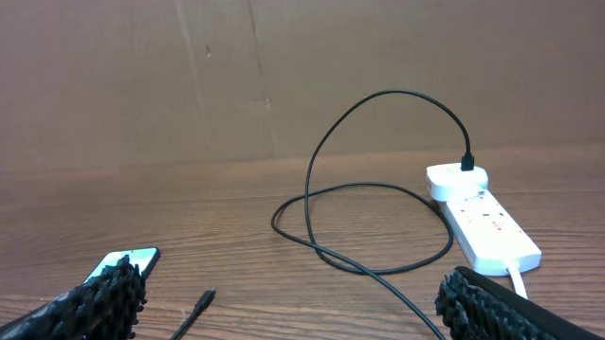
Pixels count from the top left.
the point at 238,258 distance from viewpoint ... 0.38 metres
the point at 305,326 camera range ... 0.29 metres
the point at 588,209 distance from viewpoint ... 0.38 metres
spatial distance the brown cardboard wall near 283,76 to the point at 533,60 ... 0.43 metres
